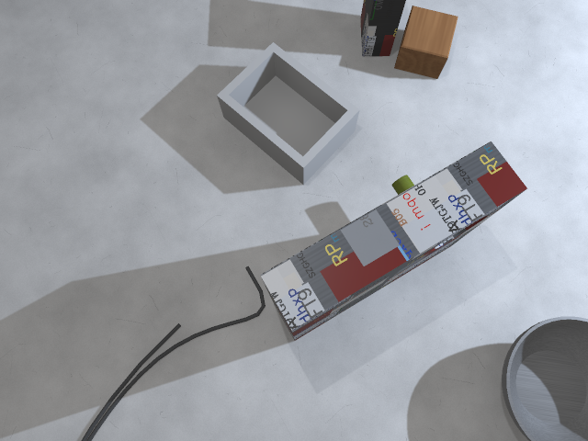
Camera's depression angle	74 degrees
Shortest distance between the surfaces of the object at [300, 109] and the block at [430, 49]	7.5 cm
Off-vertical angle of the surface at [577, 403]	90 degrees
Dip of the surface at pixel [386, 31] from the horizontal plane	90 degrees
